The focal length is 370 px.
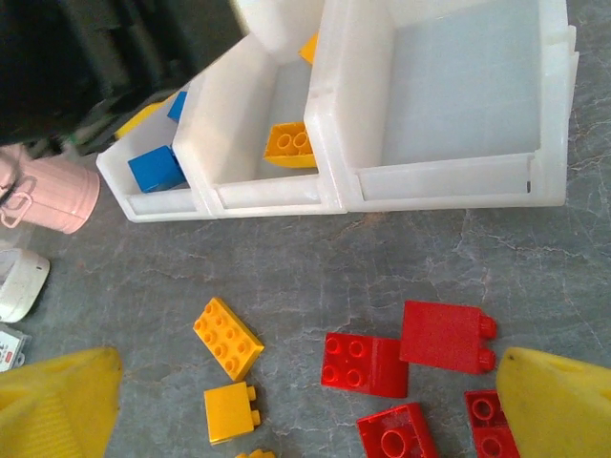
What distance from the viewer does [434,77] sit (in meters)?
0.275

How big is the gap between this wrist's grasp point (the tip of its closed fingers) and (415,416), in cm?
13.2

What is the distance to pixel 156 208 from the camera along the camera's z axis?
0.343 m

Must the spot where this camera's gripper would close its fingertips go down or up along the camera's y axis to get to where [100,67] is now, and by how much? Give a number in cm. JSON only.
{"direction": "up", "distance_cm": 9.0}

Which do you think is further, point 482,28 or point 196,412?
point 196,412

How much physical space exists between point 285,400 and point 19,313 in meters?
0.398

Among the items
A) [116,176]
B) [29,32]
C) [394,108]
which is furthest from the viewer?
[116,176]

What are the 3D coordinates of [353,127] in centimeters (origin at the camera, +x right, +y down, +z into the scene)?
(2.8, -6.2, 23.5)

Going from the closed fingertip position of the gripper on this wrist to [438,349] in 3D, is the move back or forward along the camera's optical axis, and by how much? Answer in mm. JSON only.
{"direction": "forward", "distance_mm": 94}

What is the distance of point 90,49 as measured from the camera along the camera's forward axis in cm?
12.5

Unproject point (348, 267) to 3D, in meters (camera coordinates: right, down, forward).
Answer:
(0.028, 0.029, 0.263)

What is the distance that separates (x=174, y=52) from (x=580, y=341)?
0.229m

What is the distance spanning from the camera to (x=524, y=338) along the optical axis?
19.6cm

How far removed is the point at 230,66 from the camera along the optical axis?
0.318 meters

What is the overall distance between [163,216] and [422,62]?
0.839 ft

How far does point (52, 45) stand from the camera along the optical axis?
137 millimetres

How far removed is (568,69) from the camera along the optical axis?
15.9 centimetres

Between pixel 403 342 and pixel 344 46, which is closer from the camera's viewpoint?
pixel 403 342

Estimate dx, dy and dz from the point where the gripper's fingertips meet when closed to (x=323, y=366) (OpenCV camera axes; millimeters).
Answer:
(8, 51, 134)

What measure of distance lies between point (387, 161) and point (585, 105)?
0.122 meters

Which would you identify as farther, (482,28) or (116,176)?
(116,176)

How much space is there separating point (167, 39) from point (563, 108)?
0.173 metres

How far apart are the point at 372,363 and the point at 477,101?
0.605 feet

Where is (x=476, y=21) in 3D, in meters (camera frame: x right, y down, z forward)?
(0.123, -0.150, 0.272)

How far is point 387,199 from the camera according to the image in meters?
0.227

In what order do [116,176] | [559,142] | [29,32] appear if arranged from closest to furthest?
[29,32], [559,142], [116,176]

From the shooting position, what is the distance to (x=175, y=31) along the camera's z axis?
143mm
